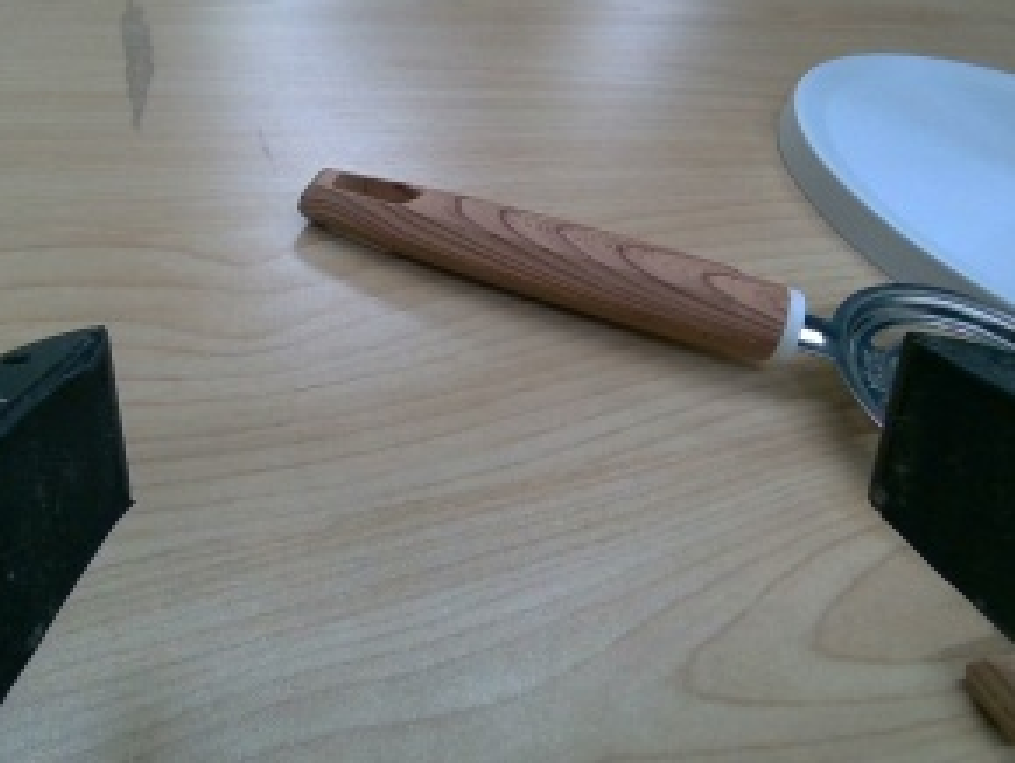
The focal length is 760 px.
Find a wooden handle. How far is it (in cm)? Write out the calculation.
Location: (670, 295)
Endpoints: (304, 190), (785, 328)
Apparent size = sqrt((785 - 304)**2 + (328 - 190)**2) = 500 px
Real size ~ 11.7 cm
Depth = focal length * real size / apparent size = 760 * 11.7 / 500 = 17.8 cm
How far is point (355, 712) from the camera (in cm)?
11.3
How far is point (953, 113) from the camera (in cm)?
29.0
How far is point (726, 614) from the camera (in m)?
0.135
